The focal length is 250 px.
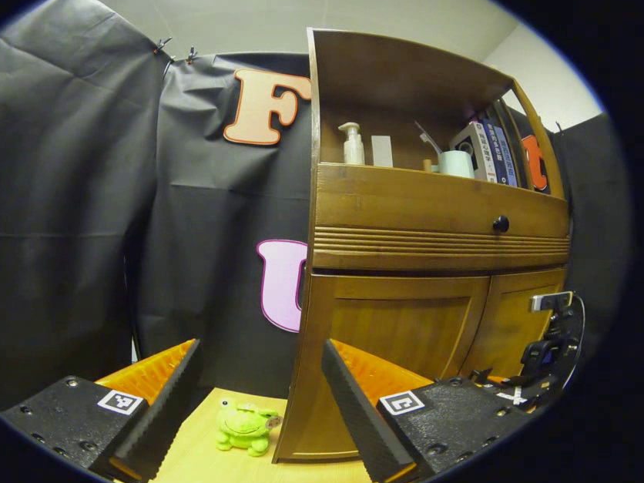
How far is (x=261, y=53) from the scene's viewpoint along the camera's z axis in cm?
63.0

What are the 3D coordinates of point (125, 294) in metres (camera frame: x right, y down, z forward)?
(-0.413, 0.141, 0.397)

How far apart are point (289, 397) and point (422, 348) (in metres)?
0.219

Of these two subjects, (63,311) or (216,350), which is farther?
(216,350)

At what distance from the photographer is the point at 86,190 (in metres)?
0.277

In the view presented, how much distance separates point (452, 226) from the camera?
0.301 meters

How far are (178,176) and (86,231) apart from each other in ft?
0.964

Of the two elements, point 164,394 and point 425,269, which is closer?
point 164,394

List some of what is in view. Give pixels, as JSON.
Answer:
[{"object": "floor", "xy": [203, 474]}, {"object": "little green frog toy", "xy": [246, 428]}]

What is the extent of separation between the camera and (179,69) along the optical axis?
1.766ft

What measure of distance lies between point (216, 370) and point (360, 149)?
0.791m

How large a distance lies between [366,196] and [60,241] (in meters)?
0.472

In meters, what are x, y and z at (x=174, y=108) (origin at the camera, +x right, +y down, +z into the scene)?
(-0.399, -0.440, 0.513)

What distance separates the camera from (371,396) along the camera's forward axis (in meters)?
0.088

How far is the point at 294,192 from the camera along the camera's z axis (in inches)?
25.02

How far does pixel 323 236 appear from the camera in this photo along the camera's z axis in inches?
11.64

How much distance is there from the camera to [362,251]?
29.6 centimetres

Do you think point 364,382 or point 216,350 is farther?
point 216,350
